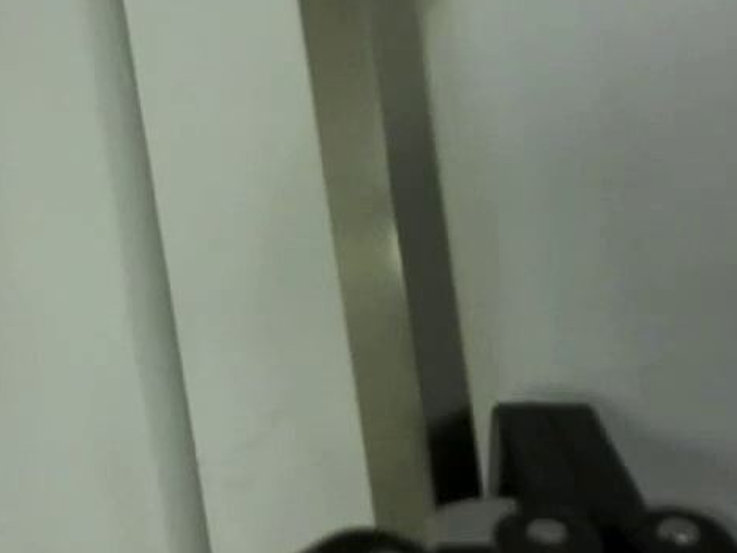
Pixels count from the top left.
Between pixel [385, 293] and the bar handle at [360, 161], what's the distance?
2 centimeters

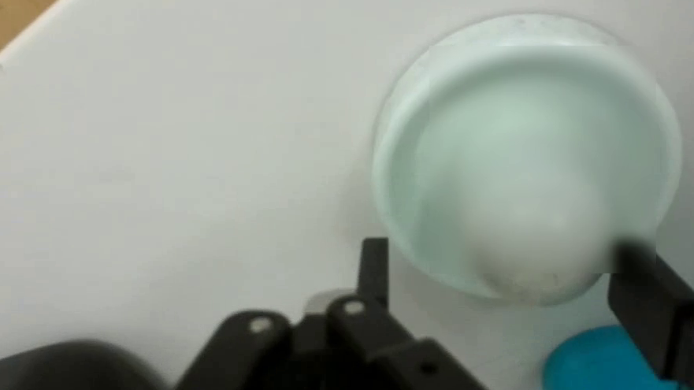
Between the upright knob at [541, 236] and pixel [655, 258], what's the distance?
3 centimeters

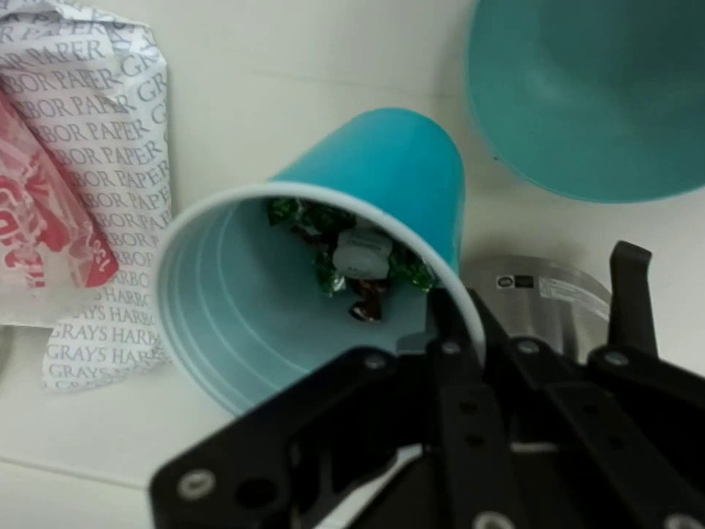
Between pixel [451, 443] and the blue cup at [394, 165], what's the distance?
9 centimeters

